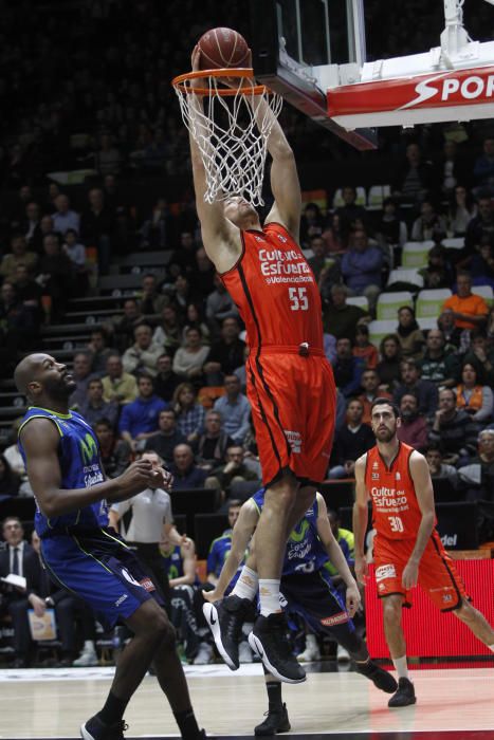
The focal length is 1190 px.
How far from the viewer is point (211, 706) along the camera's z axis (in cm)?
789

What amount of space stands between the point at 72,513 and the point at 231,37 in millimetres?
2494

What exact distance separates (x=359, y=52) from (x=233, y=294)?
172 cm

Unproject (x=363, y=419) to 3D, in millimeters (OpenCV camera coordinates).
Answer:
(1247, 527, 12766)

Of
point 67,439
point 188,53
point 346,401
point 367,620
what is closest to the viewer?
point 67,439

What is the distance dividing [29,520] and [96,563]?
760cm

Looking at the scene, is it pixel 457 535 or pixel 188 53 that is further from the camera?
pixel 188 53

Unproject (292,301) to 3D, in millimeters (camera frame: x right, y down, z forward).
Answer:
(223, -334, 5836)

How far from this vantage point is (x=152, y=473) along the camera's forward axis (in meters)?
5.36

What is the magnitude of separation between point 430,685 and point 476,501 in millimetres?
2554

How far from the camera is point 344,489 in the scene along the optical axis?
1154 centimetres

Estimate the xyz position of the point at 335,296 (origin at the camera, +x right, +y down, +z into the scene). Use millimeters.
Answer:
(1058, -875, 14180)

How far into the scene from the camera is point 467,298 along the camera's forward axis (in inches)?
537

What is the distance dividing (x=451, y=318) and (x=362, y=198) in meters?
3.72

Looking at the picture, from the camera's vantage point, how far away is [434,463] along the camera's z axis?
11.5 meters

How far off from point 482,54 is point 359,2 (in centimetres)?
90

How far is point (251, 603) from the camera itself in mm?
6109

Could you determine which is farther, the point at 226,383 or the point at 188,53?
the point at 188,53

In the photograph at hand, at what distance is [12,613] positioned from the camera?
12.0 metres

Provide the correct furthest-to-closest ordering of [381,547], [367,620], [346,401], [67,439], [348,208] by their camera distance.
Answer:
[348,208]
[346,401]
[367,620]
[381,547]
[67,439]

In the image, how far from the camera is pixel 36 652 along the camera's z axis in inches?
476

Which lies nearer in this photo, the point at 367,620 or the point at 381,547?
the point at 381,547

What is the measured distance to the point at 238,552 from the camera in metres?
7.84
